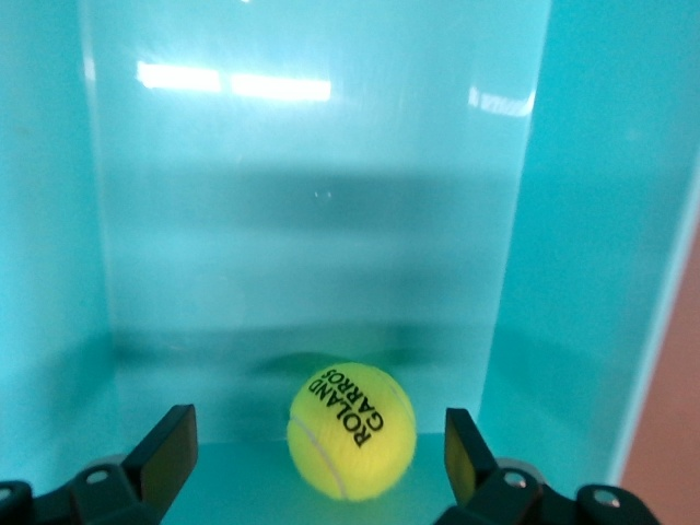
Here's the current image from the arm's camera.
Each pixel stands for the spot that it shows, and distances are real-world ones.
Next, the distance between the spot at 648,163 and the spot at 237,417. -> 24.4 cm or so.
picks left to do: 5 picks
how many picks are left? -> There are 5 picks left.
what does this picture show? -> It shows a gripper's black fingers on either side of a yellow tennis ball in a shiny turquoise container.
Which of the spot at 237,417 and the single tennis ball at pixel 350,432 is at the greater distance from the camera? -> My answer is the spot at 237,417.
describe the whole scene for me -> A yellow tennis ball sits inside a glossy turquoise bin, between two black gripper fingers at the bottom of the view. Bright light reflections show on the bin's surface, and a reddish-brown surface is visible outside it on the right.
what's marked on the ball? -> Black printed text reading ROLAND GARROS
